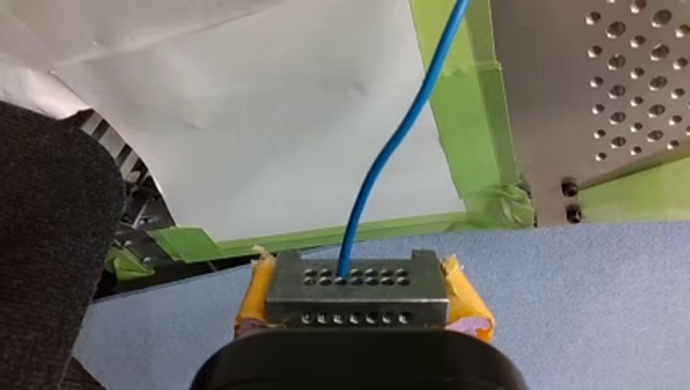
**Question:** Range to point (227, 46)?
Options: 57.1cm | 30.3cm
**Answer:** 30.3cm

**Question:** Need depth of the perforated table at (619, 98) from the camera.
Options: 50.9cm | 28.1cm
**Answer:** 28.1cm

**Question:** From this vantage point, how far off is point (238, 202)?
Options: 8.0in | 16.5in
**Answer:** 16.5in

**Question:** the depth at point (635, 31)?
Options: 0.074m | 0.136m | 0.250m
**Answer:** 0.250m

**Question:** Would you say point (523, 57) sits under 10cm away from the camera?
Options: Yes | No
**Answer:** No

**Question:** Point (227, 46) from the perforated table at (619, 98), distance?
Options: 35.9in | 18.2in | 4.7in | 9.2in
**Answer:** 9.2in

